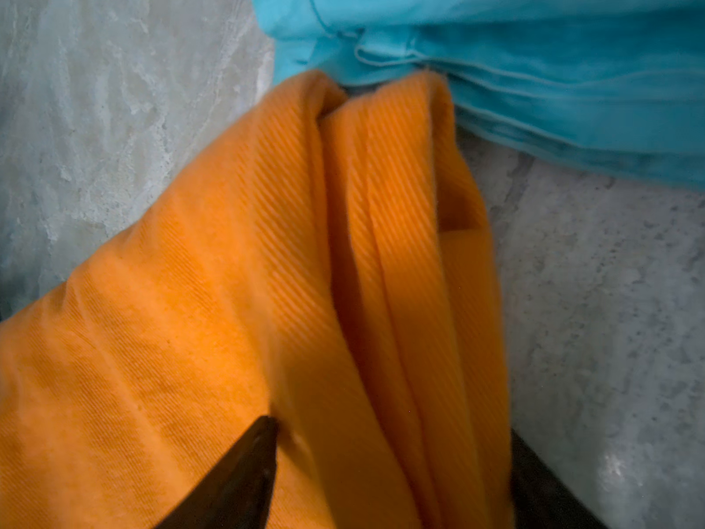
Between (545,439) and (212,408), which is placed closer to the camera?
(545,439)

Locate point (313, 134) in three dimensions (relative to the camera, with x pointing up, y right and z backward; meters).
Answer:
(0.027, -0.008, -0.066)

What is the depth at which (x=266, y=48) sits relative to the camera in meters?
0.125

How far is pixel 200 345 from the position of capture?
0.352 feet

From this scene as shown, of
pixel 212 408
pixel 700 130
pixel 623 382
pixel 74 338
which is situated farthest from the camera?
pixel 74 338

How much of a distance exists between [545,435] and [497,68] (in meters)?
0.096

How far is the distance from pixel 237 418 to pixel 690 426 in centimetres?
13.1

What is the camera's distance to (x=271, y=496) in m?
0.090

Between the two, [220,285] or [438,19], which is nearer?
[438,19]

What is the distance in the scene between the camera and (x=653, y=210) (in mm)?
74

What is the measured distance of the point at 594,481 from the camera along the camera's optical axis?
0.083 m

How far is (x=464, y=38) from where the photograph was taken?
0.068m

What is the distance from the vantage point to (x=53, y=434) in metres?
0.153

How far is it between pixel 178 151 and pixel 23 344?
12.4cm

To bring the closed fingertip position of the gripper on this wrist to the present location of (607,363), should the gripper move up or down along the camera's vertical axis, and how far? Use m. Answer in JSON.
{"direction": "up", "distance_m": 0.024}

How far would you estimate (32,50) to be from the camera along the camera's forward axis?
0.215m

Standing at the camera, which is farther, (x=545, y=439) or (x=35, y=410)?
(x=35, y=410)

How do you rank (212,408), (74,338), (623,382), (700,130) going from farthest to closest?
(74,338) > (212,408) > (623,382) > (700,130)

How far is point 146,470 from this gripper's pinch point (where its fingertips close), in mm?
99

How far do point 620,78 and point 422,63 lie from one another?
42mm

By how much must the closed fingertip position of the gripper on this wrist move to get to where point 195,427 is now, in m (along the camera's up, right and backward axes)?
(-0.005, -0.062, -0.015)

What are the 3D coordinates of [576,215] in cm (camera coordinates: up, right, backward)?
(1.3, 6.4, -8.1)

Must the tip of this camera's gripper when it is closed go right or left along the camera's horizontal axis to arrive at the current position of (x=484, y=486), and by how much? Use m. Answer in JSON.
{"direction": "right", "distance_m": 0.023}

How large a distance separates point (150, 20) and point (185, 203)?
129mm

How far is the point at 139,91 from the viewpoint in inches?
6.54

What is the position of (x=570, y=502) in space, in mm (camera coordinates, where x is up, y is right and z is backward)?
(-47, 46, -60)

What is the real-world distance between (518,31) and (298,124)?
0.174ft
